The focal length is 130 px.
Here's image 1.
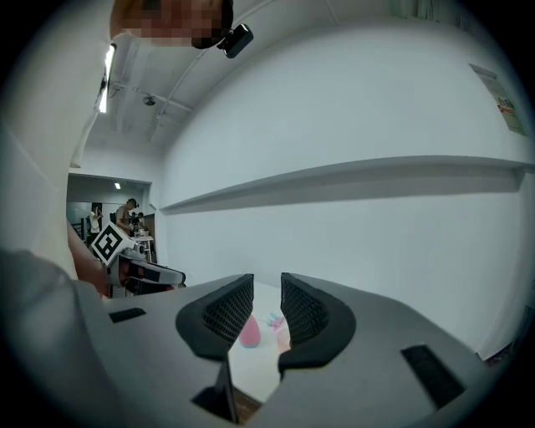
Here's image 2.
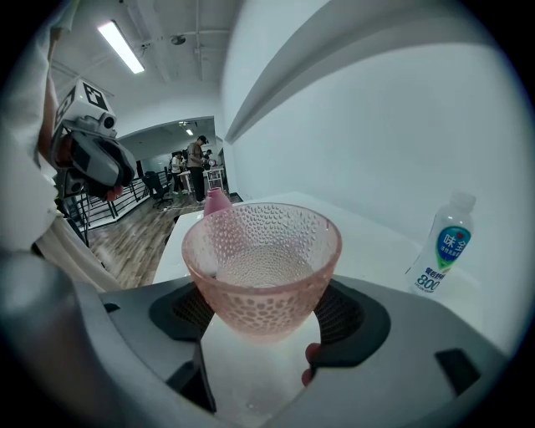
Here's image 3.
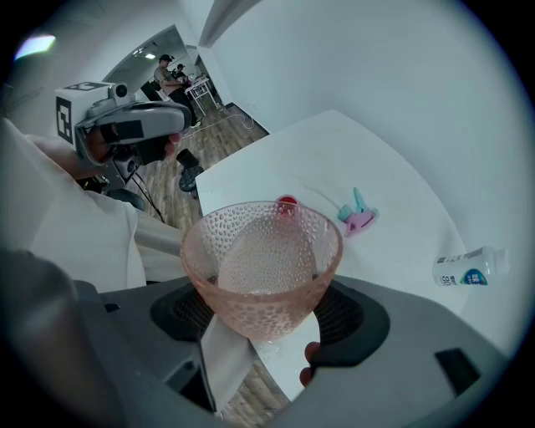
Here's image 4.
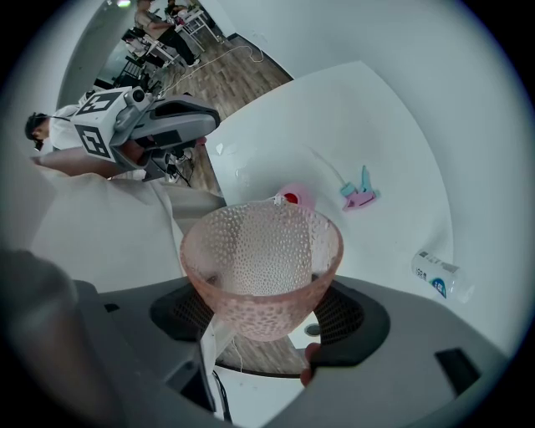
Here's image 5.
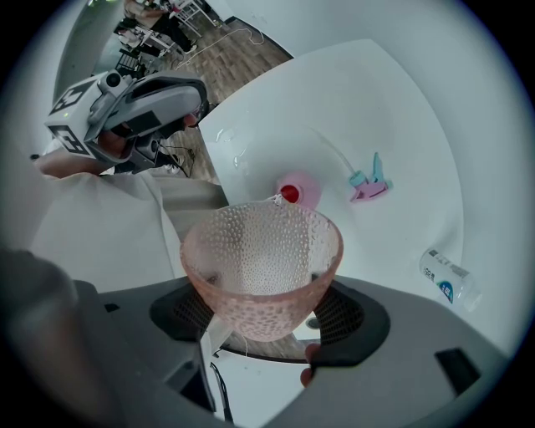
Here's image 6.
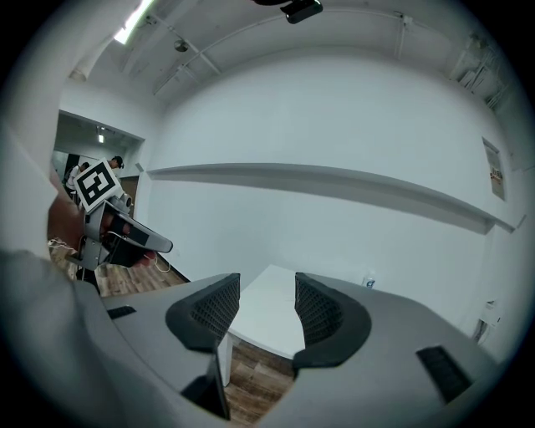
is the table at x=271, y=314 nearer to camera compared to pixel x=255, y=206 Yes
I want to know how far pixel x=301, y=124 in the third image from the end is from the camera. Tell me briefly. I'd say 0.28 metres.
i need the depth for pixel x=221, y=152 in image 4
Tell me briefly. 0.35 metres, roughly.
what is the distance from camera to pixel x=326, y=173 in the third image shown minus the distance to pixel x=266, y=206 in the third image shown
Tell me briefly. 0.20 metres farther.
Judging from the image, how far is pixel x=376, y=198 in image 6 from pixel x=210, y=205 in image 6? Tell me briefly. Roughly 1.43 metres in a straight line.
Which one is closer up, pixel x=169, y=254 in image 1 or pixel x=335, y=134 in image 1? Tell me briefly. Pixel x=335, y=134 in image 1, I think.
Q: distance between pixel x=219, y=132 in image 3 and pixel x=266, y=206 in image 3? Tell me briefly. Around 2.43 metres.
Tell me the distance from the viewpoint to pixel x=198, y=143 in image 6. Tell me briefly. Approximately 1.19 metres.
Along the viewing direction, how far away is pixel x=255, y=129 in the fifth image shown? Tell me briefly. Estimated at 0.28 metres.
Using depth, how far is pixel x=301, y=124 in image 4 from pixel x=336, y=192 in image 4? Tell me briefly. Best guess: 0.19 metres.
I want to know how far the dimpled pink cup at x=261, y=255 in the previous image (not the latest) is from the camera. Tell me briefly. The depth is 0.10 metres.
